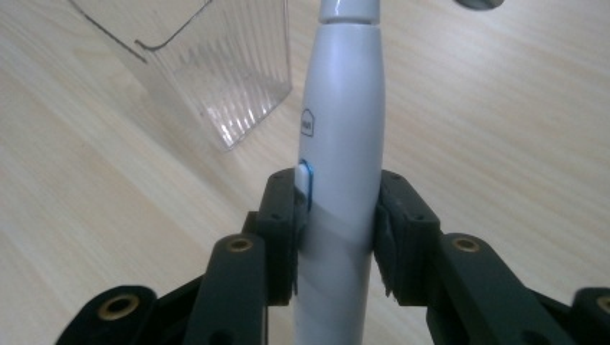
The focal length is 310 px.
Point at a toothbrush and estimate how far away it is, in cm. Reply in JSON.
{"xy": [343, 144], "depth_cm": 7.9}
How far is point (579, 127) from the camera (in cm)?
22.5
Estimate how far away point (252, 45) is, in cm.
17.9
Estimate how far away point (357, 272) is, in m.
0.09
